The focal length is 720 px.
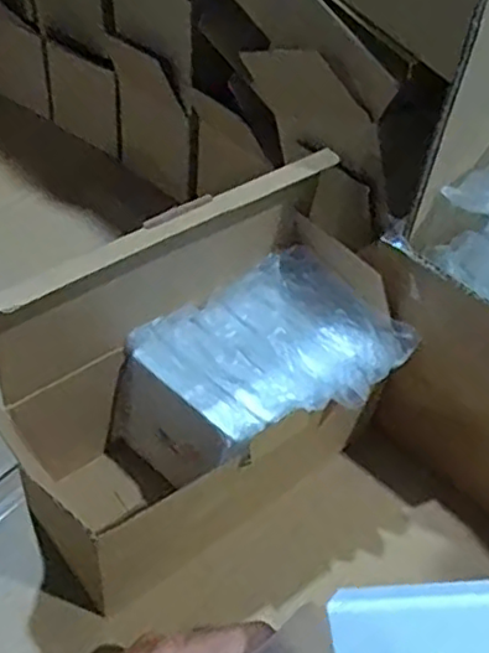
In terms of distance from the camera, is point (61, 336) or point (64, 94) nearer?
point (61, 336)

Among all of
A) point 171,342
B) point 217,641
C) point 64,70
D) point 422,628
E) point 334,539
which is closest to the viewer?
point 422,628

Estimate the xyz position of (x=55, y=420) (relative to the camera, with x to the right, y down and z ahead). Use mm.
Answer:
(-110, 54, 414)

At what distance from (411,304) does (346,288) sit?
4.4 cm

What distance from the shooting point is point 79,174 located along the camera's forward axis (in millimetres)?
642

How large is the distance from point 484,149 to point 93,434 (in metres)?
0.282

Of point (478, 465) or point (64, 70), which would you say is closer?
point (478, 465)

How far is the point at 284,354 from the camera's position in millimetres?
410

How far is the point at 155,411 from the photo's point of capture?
45.1cm

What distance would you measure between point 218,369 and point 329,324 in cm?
7.6

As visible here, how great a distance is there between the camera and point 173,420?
457 mm

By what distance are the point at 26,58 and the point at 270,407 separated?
472 mm

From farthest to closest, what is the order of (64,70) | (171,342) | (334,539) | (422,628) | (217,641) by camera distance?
(64,70), (334,539), (171,342), (217,641), (422,628)

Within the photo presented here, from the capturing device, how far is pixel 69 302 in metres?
0.354

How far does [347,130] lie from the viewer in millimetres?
559

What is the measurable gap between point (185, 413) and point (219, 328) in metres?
0.064

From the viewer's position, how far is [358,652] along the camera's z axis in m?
0.297

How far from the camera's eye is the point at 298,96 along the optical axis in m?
0.518

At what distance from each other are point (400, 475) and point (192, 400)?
158 millimetres

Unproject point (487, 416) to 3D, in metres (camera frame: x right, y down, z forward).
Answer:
(0.138, 0.051, 0.430)

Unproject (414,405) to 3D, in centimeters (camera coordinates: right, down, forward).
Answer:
(10.3, 4.8, 45.6)

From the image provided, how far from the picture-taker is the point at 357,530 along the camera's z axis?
1.507ft

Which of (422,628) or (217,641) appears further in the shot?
(217,641)
